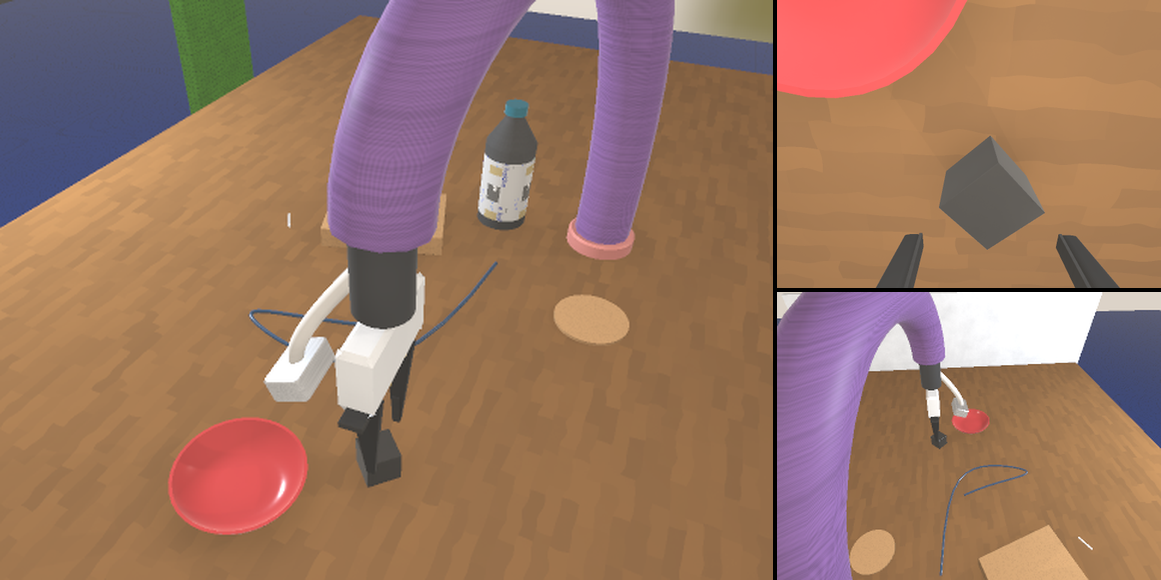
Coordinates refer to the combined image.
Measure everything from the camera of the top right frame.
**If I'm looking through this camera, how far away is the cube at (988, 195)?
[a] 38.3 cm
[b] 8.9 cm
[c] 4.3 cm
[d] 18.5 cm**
[b]

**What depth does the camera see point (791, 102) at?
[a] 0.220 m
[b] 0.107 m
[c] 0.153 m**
[b]

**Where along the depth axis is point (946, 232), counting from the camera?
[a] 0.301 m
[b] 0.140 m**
[b]

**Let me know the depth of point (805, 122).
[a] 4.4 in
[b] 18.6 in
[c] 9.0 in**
[a]

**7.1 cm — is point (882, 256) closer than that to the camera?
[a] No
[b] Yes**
[a]

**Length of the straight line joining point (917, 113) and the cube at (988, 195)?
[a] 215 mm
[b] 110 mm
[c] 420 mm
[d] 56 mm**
[d]

